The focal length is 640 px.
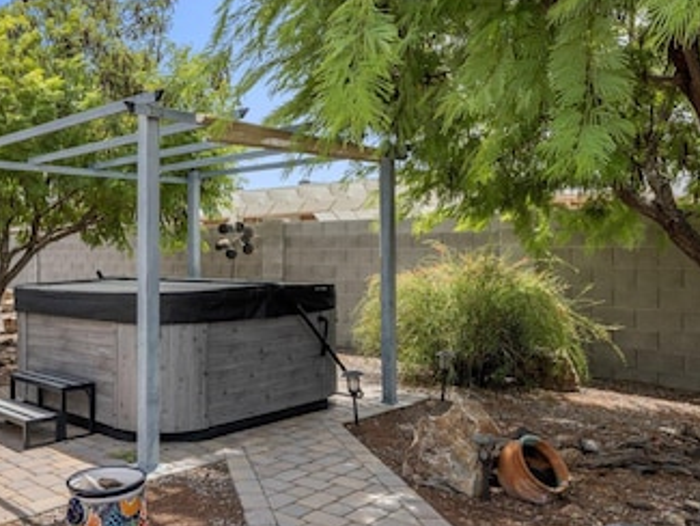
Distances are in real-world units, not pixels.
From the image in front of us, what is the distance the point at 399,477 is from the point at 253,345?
1.67 m

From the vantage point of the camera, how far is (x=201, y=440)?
4.90 meters

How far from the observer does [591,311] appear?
8.16 m

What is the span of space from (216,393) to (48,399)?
162 cm

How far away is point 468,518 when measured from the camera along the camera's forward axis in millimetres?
3714

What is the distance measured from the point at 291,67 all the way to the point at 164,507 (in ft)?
8.56

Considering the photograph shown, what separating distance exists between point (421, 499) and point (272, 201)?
12.8 meters

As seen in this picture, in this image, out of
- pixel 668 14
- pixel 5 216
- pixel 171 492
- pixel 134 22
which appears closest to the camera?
pixel 668 14

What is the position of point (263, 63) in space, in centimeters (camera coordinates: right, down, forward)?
(-34, -77, 244)

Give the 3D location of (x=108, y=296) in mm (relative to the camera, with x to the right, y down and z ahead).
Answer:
(-1937, 267, 4861)

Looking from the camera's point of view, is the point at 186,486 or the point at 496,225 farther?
the point at 496,225

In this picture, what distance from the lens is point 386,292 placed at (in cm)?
623

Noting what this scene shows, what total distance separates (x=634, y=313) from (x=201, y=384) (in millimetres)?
5212

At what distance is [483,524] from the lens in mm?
3629

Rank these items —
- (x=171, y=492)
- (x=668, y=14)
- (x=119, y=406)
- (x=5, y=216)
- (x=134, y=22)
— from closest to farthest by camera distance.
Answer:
(x=668, y=14) → (x=171, y=492) → (x=119, y=406) → (x=5, y=216) → (x=134, y=22)

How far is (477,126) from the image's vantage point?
13.3 ft

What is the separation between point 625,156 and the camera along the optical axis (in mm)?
3186

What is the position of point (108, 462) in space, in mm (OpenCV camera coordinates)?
(-1710, 1413, 4283)

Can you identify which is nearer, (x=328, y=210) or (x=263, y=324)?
(x=263, y=324)

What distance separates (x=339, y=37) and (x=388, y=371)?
15.7ft

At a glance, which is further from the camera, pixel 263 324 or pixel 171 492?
pixel 263 324

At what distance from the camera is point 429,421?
4440 millimetres

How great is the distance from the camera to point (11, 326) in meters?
10.4
